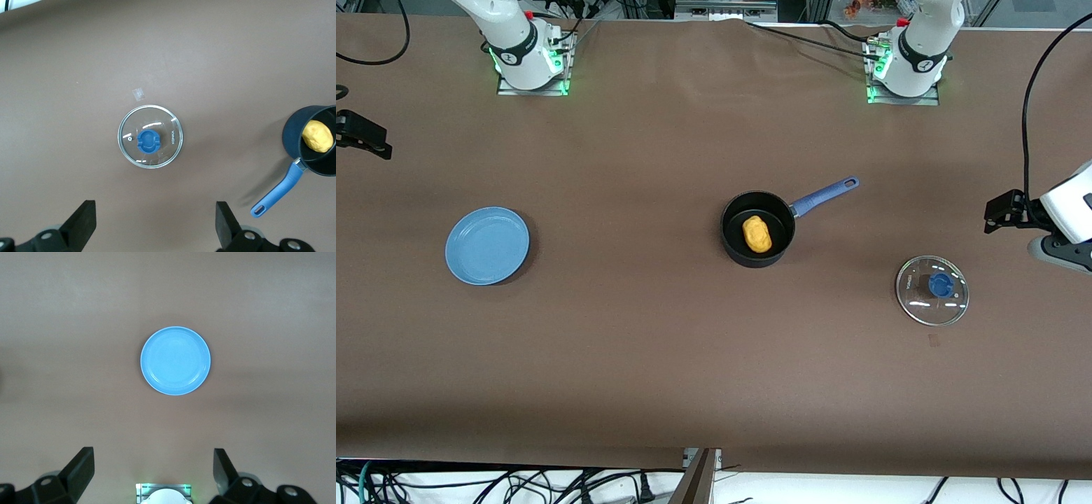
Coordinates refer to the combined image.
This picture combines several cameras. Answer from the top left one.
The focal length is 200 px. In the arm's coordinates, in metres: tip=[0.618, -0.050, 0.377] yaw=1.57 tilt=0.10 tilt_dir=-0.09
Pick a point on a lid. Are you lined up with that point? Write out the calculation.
Lid: at (150, 137)
Going straight down, the gripper lands at: (167, 125)
Error right in the picture ~ -0.039 m
Error up in the picture ~ -0.022 m
Picture right, in the arm's axes = (cos(yaw), sin(yaw)) = (cos(1.57), sin(1.57)) = (0.001, 1.000)
Picture up, in the arm's axes = (-sin(yaw), cos(yaw)) = (-1.000, 0.001)
Move = error right * picture right + error up * picture up = -0.039 * (0.001, 1.000) + (-0.022) * (-1.000, 0.001) = (0.022, -0.039) m
Target = tip + move = (0.618, -0.050) + (0.022, -0.039) = (0.640, -0.089) m
Distance to move = sqrt(0.022**2 + (-0.039)**2) = 0.045 m
Lined up (within 0.02 m)? 0.045 >= 0.02, so no
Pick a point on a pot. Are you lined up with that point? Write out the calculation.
Pot: at (294, 140)
Going straight down, the gripper lands at: (167, 125)
Error right in the picture ~ 0.308 m
Error up in the picture ~ -0.031 m
Picture right, in the arm's axes = (cos(yaw), sin(yaw)) = (cos(1.57), sin(1.57)) = (0.001, 1.000)
Picture up, in the arm's axes = (-sin(yaw), cos(yaw)) = (-1.000, 0.001)
Move = error right * picture right + error up * picture up = 0.308 * (0.001, 1.000) + (-0.031) * (-1.000, 0.001) = (0.031, 0.308) m
Target = tip + move = (0.618, -0.050) + (0.031, 0.308) = (0.649, 0.258) m
Distance to move = sqrt(0.031**2 + 0.308**2) = 0.310 m
Lined up (within 0.02 m)? 0.310 >= 0.02, so no
